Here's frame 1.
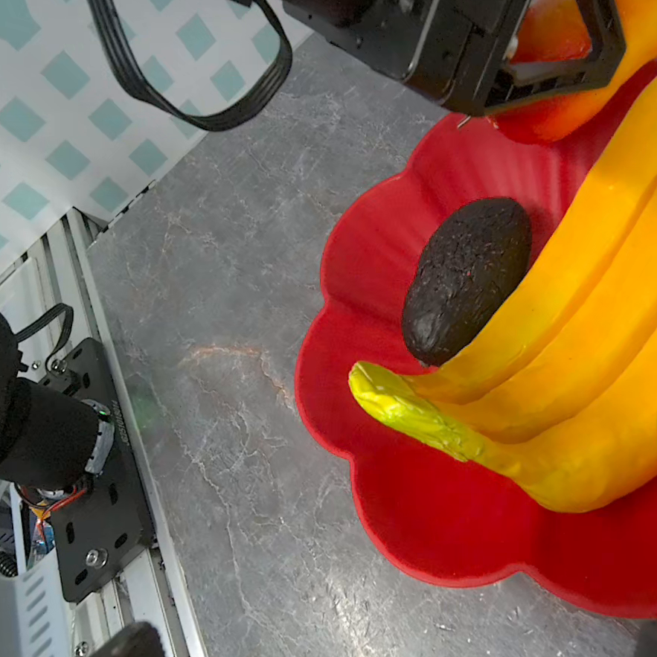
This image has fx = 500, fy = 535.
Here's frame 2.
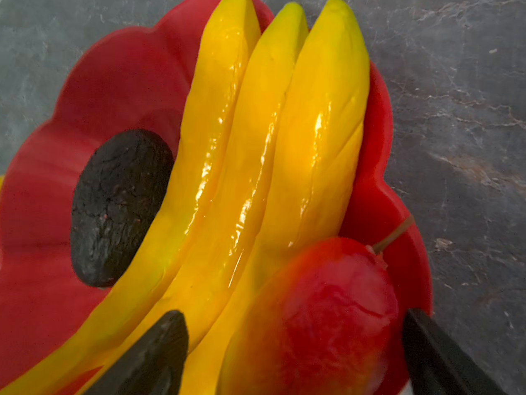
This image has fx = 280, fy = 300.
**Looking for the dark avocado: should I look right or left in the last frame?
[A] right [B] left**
B

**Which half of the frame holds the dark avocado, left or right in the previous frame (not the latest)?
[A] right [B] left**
A

